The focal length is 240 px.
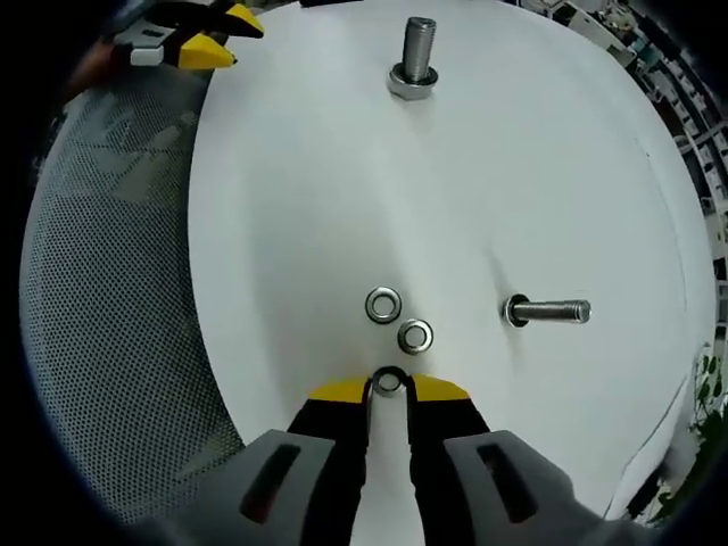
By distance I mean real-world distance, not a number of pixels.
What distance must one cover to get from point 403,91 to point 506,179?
10.0 cm

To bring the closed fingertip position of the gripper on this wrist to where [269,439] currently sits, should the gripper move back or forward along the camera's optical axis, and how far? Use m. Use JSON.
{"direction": "back", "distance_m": 0.073}

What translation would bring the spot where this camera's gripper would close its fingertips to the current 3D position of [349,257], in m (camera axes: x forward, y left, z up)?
(0.006, 0.028, 0.063)

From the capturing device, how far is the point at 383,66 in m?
0.158

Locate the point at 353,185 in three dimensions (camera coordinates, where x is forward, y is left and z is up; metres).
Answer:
(0.140, 0.016, 0.052)

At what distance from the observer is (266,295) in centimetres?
13.0

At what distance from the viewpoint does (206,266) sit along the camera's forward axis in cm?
13.3

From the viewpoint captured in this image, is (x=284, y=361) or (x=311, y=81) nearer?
(x=284, y=361)

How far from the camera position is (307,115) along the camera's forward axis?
5.86 inches

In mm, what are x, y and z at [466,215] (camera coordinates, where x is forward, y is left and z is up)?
(137, -53, 34)

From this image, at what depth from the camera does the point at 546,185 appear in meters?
0.141

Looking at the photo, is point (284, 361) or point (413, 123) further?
point (413, 123)

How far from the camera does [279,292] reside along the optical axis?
0.131 meters

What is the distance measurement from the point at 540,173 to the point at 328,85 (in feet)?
0.611

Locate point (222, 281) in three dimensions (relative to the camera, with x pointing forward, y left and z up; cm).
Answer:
(13.1, 10.2, -0.6)

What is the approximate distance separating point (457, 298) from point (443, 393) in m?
0.058

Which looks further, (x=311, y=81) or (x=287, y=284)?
(x=311, y=81)

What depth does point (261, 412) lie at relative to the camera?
120mm

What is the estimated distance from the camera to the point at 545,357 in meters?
0.124

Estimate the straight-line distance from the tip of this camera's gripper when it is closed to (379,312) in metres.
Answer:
0.035

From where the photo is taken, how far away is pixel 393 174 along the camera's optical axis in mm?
141

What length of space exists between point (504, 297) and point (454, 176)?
8.2 centimetres

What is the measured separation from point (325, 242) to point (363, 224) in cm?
2.4

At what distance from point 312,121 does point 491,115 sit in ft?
0.468

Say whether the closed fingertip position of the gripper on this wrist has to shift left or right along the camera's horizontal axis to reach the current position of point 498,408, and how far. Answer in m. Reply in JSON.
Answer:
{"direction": "right", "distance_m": 0.064}
